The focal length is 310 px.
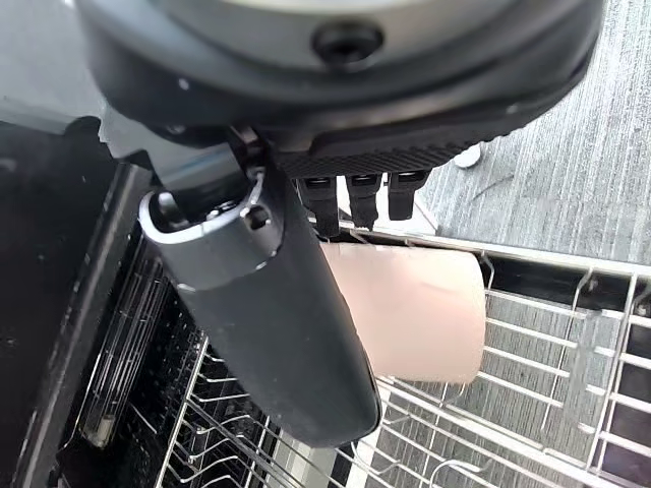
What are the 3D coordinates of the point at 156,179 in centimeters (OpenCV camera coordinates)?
(-3.6, -1.6, 6.6)

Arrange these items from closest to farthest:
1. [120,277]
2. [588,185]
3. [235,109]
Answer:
[235,109]
[120,277]
[588,185]

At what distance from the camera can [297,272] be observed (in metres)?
0.074

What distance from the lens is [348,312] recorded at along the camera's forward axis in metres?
0.096

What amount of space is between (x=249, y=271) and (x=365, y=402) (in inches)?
2.67

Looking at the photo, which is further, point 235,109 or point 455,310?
point 455,310

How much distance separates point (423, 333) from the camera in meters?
0.172

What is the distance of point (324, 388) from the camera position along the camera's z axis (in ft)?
0.305

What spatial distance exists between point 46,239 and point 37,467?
0.457 feet

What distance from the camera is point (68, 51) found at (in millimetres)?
159

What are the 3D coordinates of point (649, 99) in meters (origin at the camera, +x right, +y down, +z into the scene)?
(0.555, -0.264, 0.517)

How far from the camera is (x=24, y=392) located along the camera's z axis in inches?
6.72

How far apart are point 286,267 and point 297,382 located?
3.8 cm

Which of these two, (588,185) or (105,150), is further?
(588,185)

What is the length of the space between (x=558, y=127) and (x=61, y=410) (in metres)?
0.801

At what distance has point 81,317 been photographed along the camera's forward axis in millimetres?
189

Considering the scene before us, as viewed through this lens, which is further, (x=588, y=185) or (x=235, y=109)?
(x=588, y=185)

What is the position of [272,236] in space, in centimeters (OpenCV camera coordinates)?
(-1.2, -0.4, 6.7)

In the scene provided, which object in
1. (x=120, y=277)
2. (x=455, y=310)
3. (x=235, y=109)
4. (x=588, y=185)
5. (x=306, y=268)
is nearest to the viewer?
(x=235, y=109)

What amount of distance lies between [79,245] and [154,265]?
4.9cm

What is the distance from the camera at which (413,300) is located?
18.1cm

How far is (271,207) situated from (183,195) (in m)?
0.018

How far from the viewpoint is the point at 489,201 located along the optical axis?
623 mm
